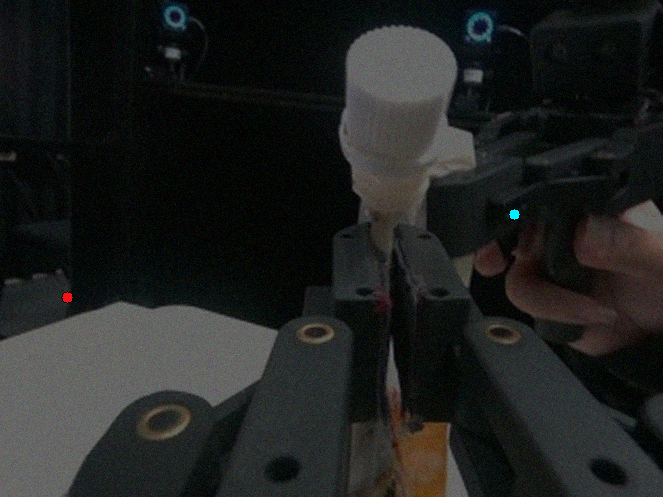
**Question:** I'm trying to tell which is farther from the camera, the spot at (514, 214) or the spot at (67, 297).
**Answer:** The spot at (67, 297).

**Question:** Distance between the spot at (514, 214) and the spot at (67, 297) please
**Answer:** Approx. 2.44 m.

